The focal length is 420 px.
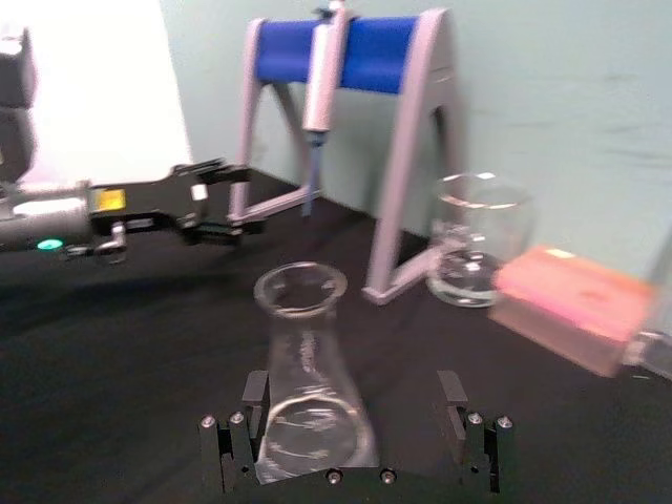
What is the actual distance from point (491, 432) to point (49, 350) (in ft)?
1.363

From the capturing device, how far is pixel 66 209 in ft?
1.115

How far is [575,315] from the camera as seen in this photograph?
344 millimetres

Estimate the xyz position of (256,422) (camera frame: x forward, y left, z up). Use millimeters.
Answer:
(141, 26, -58)

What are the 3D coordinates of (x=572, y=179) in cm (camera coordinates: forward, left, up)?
(39.9, -23.2, 7.1)

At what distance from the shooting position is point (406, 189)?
400mm

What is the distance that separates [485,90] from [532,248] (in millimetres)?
178

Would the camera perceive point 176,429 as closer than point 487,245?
Yes

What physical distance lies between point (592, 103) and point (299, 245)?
359 mm

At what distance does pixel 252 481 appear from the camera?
0.396ft

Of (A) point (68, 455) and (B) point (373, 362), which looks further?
(B) point (373, 362)

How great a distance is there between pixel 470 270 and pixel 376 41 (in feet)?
0.791

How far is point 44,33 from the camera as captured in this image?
32.17 inches

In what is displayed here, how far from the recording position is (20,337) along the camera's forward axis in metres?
0.411

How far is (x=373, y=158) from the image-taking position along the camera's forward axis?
23.45 inches

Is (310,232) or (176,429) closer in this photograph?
(176,429)

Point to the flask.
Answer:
(306, 366)

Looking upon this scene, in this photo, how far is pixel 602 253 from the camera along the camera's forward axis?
1.321ft
